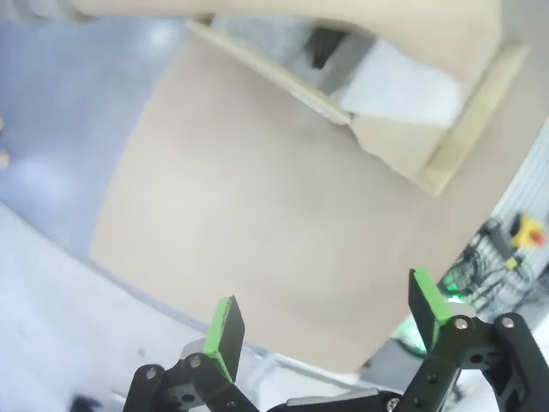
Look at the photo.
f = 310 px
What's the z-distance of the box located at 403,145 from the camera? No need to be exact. 40 centimeters
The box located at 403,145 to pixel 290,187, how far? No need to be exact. 18 centimeters
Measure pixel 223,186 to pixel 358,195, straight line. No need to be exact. 21 centimeters
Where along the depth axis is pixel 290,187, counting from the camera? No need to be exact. 47 centimeters
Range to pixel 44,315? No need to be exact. 166 centimeters
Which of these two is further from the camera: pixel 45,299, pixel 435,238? Pixel 45,299
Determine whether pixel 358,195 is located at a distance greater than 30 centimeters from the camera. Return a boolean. True
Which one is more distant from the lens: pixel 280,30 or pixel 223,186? Pixel 223,186
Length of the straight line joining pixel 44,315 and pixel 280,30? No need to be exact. 232 centimeters
